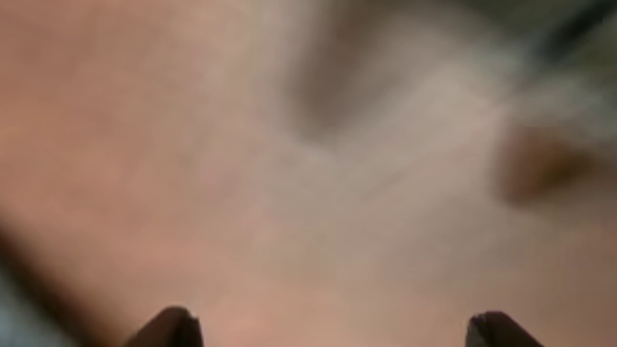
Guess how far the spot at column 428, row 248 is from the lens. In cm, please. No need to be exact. Roughly 12 cm from the viewpoint.
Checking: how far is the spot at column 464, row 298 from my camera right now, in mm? Depth: 126 mm.
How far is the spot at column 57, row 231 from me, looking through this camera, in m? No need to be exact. It's 0.15 m away.
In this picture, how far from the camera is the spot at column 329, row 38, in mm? Around 96 mm.
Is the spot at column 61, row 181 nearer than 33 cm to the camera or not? Yes.
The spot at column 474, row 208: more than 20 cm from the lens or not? No.
